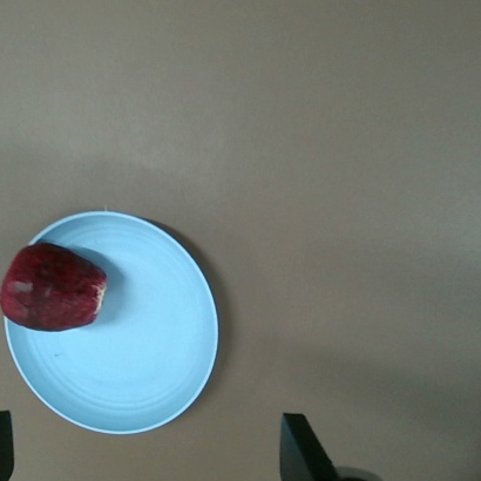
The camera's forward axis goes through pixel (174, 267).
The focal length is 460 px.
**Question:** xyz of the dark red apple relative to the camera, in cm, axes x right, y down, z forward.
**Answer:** [-9.5, 1.7, 36.3]

